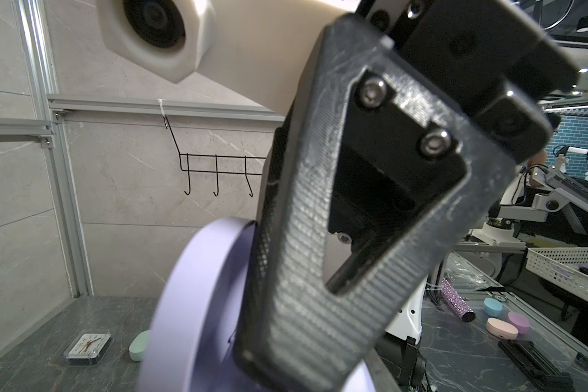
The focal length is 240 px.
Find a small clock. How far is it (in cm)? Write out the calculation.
Position in the image: (87, 351)
Opposite edges: (88, 332), (88, 364)
Size in pixels = 364 - 332 = 32 px
True size ≈ 6.4 cm
Distance from the camera = focal length × true size / size in pixels = 240 × 6.4 / 32 = 48.0 cm
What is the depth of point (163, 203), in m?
0.67
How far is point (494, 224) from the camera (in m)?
1.11
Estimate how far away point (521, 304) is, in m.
0.73
